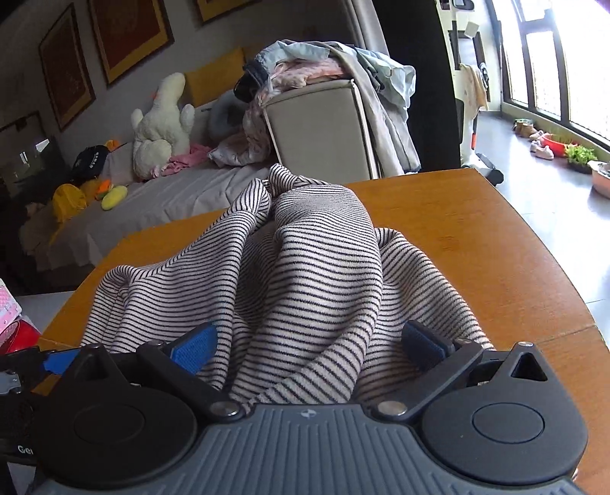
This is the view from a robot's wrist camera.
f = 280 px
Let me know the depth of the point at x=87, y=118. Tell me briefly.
It's roughly 1.583 metres from the lens.
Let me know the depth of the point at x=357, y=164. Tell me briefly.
It's roughly 0.688 metres from the lens.
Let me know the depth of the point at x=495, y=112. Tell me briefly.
It's roughly 2.665 metres from the lens.
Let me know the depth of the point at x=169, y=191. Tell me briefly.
It's roughly 0.961 metres from the lens.
